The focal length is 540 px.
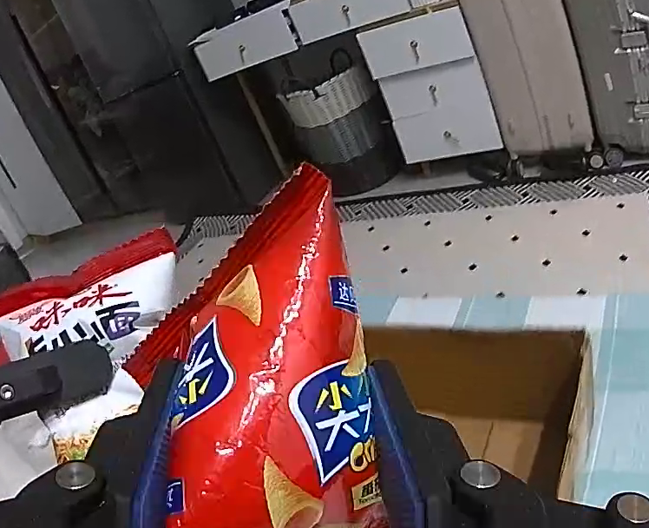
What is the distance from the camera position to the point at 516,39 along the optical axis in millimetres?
1445

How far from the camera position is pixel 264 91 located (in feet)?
6.951

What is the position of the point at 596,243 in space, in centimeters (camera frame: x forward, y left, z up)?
(127.2, -71.8, 4.7)

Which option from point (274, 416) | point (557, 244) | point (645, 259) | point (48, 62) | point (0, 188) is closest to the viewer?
point (274, 416)

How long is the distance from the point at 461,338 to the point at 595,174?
4.684ft

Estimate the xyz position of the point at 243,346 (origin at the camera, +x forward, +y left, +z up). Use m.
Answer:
(0.094, 0.014, -0.015)

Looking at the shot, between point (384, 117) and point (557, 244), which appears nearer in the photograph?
point (557, 244)

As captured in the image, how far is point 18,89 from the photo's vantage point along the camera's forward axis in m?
2.556

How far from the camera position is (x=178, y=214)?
2.552 metres

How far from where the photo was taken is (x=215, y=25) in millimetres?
1961

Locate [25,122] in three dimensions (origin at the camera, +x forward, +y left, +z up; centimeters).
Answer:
(269.9, 174.8, 83.2)

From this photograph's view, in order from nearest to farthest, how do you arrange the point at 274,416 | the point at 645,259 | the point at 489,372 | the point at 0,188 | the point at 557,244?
the point at 274,416
the point at 489,372
the point at 645,259
the point at 557,244
the point at 0,188

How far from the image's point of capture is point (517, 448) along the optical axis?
1.253ft

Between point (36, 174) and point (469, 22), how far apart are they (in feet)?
8.840

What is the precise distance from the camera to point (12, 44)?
2352 mm

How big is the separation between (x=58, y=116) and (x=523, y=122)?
7.672 ft

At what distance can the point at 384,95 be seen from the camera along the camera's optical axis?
1777 millimetres

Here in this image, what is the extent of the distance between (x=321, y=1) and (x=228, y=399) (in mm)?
1772

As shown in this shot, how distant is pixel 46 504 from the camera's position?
0.061m

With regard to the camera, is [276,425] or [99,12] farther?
[99,12]

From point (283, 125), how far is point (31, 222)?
2.177 meters

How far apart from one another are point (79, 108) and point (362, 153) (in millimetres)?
1540

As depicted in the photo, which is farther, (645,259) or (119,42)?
(119,42)
